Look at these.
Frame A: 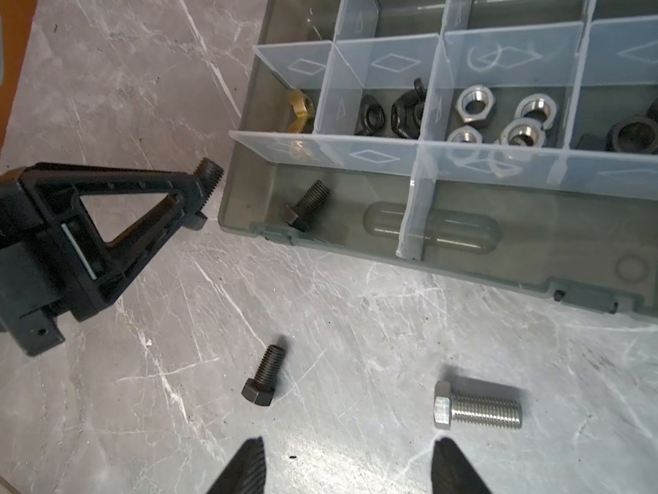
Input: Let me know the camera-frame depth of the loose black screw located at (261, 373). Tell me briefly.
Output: I'd estimate 27.4 centimetres.
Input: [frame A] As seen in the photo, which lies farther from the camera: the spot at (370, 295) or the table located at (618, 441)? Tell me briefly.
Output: The spot at (370, 295) is farther.
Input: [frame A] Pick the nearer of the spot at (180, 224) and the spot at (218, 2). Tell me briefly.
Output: Should be the spot at (180, 224).
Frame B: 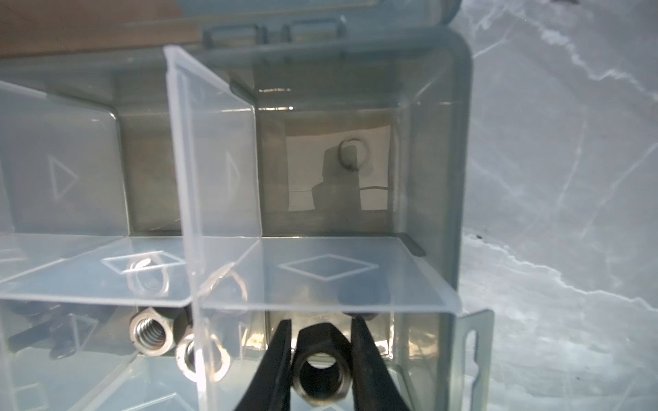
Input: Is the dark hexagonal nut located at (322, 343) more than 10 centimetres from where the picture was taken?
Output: Nope
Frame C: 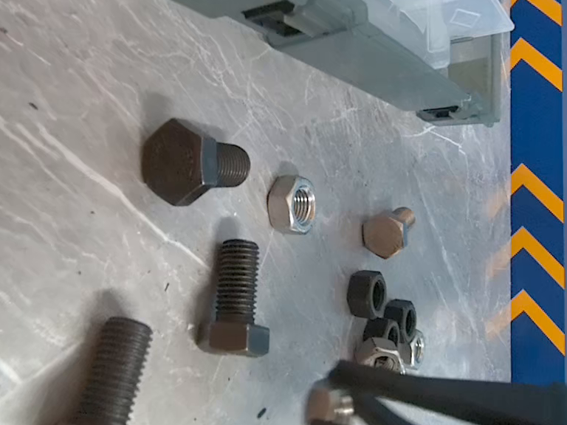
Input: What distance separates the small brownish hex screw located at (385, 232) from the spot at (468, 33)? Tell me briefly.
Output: Approximately 17.1 centimetres.
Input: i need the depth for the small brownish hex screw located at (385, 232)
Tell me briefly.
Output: Approximately 29.8 centimetres.
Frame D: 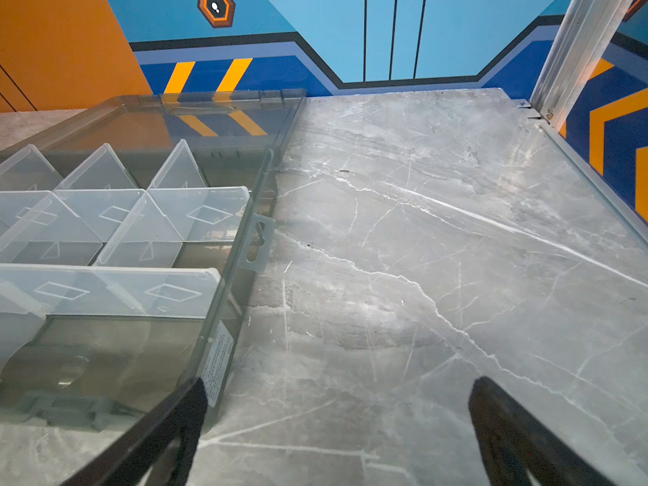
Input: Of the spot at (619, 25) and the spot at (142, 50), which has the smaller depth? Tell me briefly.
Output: The spot at (619, 25).
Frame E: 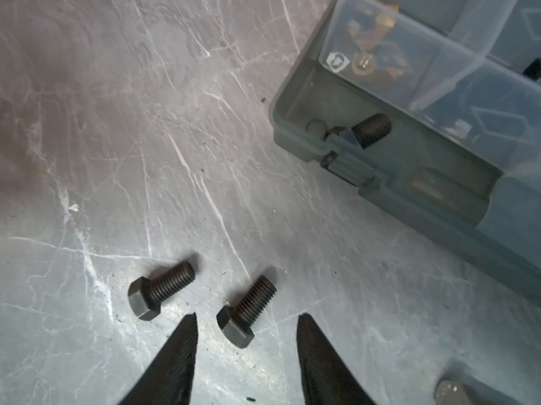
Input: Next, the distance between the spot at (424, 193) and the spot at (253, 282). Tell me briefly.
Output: Around 13.2 centimetres.
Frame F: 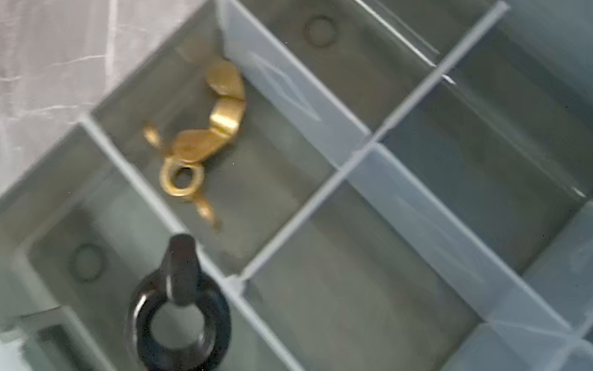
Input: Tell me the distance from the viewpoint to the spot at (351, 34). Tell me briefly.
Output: It's 23.4 centimetres away.
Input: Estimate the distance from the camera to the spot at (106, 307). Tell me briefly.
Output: The depth is 20.4 centimetres.
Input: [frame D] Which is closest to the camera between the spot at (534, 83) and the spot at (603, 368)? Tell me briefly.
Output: The spot at (603, 368) is in front.
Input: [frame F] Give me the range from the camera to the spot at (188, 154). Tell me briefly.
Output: 20.1 centimetres from the camera.
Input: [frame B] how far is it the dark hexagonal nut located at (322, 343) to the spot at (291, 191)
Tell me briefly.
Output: They're about 6.4 centimetres apart.
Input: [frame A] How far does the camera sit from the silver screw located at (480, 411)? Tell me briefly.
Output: I'd say 20.1 centimetres.
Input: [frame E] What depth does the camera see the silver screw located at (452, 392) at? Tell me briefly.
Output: Its depth is about 15.5 centimetres.
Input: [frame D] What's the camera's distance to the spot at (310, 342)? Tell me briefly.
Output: The camera is 18.1 centimetres from the spot at (310, 342).
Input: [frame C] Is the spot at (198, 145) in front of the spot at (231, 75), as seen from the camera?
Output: Yep
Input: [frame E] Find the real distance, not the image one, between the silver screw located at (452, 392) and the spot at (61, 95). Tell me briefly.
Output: Approximately 34.0 centimetres.
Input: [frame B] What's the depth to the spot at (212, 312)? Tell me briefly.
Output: Estimated at 7.0 centimetres.
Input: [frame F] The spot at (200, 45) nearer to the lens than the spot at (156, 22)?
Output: Yep
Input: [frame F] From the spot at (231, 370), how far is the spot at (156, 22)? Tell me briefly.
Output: Close to 14.7 centimetres.
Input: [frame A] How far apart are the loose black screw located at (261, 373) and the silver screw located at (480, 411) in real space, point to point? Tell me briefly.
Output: Straight line: 15.9 centimetres.
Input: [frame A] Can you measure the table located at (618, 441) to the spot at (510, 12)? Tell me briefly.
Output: It comes to 26.2 centimetres.
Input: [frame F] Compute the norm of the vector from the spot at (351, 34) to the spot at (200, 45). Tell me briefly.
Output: Around 7.5 centimetres, point to point.
